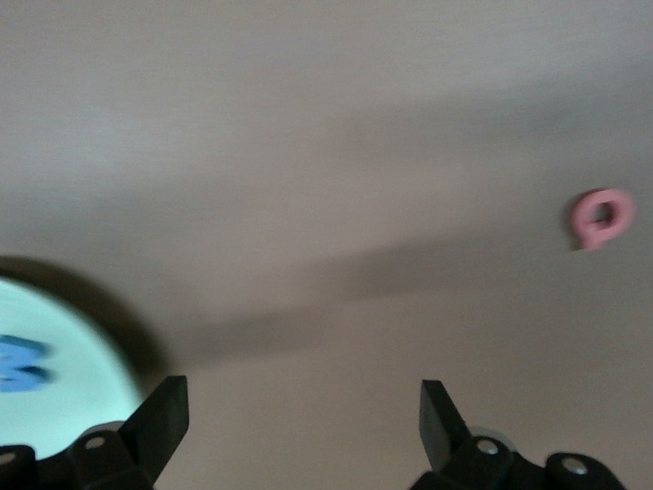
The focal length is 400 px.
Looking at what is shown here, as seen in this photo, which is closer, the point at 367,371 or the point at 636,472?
the point at 367,371

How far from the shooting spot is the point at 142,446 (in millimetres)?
115

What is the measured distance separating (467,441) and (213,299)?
18.6cm

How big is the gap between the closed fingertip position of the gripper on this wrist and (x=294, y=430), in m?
0.141

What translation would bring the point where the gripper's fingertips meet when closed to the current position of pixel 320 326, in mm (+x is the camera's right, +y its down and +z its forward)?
(4, -11, 99)

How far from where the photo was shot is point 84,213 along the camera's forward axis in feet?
0.776

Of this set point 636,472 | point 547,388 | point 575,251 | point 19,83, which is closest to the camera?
point 19,83

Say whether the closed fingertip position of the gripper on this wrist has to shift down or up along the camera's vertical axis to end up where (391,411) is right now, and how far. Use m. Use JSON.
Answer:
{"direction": "down", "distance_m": 0.055}

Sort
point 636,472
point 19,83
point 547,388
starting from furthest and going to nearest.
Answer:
point 636,472
point 547,388
point 19,83

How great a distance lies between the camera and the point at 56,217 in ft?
0.777

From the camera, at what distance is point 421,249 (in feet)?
0.824

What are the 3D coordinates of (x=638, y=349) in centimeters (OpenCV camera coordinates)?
(21.9, 7.1, 27.8)

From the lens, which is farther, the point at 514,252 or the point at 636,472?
the point at 636,472

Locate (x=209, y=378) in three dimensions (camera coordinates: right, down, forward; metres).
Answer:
(-0.083, 0.089, 0.272)

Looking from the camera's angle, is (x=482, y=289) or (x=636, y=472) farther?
(x=636, y=472)

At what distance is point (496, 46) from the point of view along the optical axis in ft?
0.719

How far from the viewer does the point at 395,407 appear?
28.4 centimetres

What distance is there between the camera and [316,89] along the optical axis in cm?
22.2

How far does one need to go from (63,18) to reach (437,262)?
251 mm

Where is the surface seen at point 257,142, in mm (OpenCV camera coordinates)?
(-42, -62, 229)

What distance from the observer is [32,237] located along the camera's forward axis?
0.239 m

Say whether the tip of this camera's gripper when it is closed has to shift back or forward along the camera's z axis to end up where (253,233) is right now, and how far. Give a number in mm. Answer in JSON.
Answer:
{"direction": "forward", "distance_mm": 80}

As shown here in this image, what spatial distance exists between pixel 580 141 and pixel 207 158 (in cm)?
22.2

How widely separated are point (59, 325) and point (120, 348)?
3.9 cm

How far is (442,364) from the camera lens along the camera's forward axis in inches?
10.85

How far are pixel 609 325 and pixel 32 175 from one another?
1.257ft

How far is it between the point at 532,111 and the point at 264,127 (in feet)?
0.513
